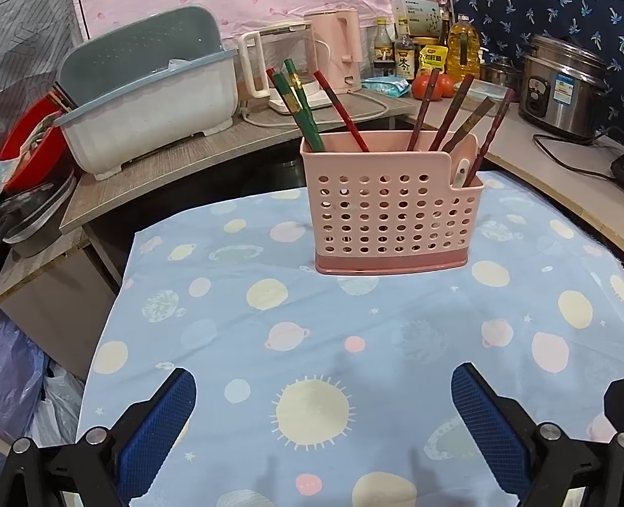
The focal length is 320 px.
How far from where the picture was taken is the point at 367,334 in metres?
0.293

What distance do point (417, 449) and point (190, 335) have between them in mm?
251

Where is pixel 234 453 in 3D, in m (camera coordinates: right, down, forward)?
(-0.065, 0.163, 0.215)

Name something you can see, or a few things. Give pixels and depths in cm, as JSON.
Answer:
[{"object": "blue planet-print cloth", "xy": [371, 352], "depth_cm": 27.8}, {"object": "pink perforated utensil holder", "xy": [391, 210], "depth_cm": 30.2}, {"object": "grey-lidded dish rack", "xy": [151, 92], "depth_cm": 49.5}]

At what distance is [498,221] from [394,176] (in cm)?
23.4

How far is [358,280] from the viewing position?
0.350 metres

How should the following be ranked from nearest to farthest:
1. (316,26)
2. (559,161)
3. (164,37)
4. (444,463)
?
(444,463) → (559,161) → (164,37) → (316,26)

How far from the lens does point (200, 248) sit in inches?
16.88

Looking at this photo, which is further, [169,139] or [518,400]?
[169,139]

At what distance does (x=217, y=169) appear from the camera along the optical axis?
693 millimetres

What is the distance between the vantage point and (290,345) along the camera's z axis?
0.963 ft

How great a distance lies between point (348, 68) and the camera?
0.738m

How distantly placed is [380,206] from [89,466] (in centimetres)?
29.8

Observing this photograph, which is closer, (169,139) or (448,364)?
(448,364)

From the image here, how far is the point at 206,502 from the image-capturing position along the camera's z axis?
0.181 m

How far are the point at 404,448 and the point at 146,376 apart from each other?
0.846 ft

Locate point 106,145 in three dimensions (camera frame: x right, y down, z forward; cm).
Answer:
(-41.5, -22.6, 51.4)

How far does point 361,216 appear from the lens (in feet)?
1.034
